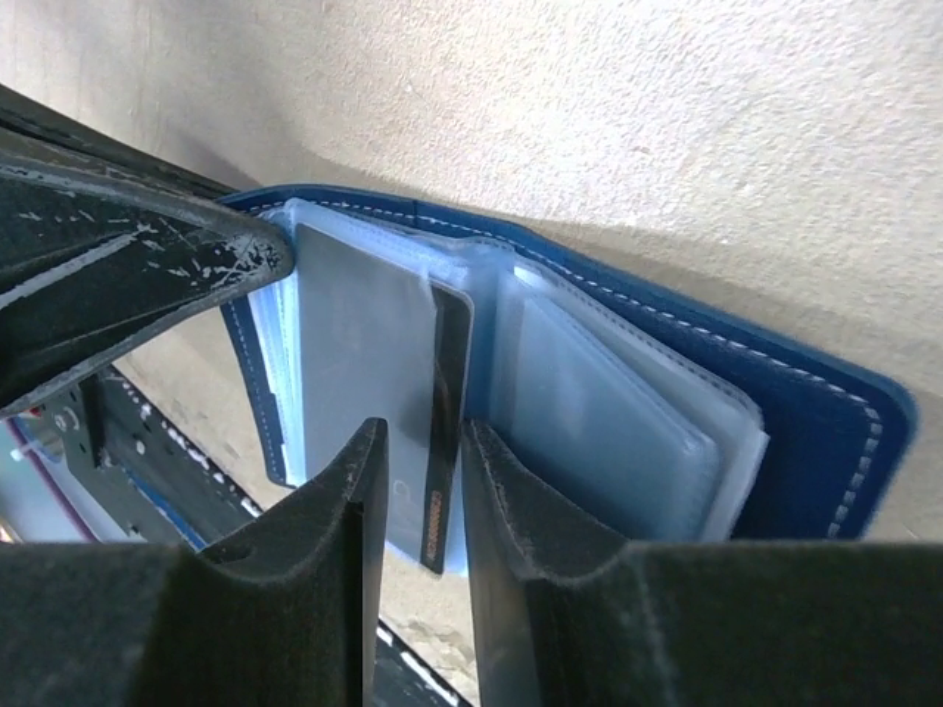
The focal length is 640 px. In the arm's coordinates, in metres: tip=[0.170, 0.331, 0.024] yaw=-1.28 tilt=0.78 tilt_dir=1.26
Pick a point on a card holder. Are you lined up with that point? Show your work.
Card holder: at (837, 411)
Going straight down, the gripper lands at: (428, 425)
Error right in the image ≈ 0.077 m
Error up in the image ≈ 0.029 m
Image right, in the arm's axes = (cos(yaw), sin(yaw)) = (cos(-1.28), sin(-1.28)) = (0.287, -0.958)
Image up, in the arm's axes = (-sin(yaw), cos(yaw)) = (0.958, 0.287)
Move = error right × image right + error up × image up = 0.077 × (0.287, -0.958) + 0.029 × (0.958, 0.287) = (0.050, -0.065) m
New position = tip + move = (0.170, 0.331) + (0.050, -0.065) = (0.220, 0.266) m
Length of the move = √(0.050² + (-0.065)²) = 0.082 m
Lined up (within 0.02 m)? 0.082 ≥ 0.02, so no
